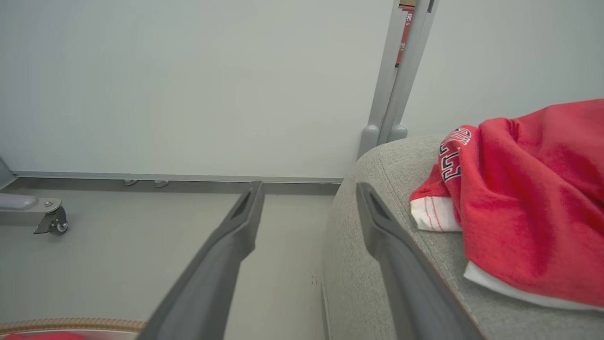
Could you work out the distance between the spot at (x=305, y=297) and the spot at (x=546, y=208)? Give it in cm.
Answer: approx. 40.7 centimeters
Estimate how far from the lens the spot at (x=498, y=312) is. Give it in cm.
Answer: approx. 11.8 centimeters
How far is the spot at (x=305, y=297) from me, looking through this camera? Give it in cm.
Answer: approx. 43.4 centimeters
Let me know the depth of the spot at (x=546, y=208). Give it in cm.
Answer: approx. 11.6 centimeters
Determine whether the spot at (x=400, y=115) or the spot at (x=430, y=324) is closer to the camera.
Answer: the spot at (x=430, y=324)
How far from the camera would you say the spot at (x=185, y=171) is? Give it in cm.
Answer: approx. 59.4 centimeters
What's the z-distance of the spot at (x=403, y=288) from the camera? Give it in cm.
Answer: approx. 6.3 centimeters
